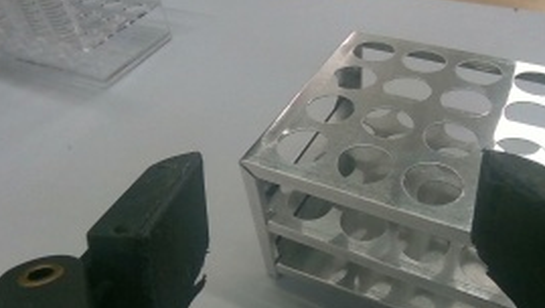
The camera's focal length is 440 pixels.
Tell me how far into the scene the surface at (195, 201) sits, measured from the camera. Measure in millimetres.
96
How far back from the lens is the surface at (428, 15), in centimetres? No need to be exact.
38
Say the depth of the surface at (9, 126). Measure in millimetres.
319
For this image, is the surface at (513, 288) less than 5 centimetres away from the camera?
no
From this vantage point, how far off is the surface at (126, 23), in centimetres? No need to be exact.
35
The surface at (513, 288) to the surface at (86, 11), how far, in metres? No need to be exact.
0.36
